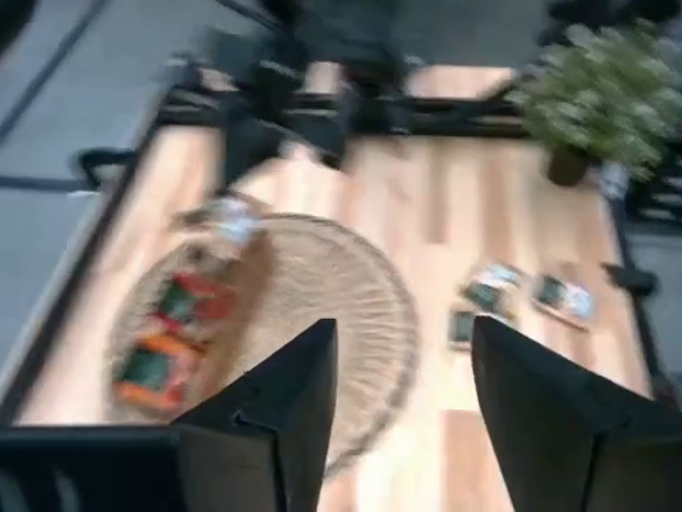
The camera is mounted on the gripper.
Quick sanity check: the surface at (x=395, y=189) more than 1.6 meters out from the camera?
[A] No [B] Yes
[A] No
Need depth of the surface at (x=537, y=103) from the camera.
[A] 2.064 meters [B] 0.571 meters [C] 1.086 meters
[B] 0.571 meters
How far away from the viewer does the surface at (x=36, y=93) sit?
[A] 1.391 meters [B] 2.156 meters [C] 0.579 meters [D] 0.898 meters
[B] 2.156 meters
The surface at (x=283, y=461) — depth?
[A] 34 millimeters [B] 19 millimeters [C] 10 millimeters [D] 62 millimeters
[D] 62 millimeters
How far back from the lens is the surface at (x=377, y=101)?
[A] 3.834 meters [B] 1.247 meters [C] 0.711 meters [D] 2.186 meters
[C] 0.711 meters
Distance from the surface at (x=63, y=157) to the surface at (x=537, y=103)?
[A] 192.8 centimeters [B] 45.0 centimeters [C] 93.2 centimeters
[A] 192.8 centimeters
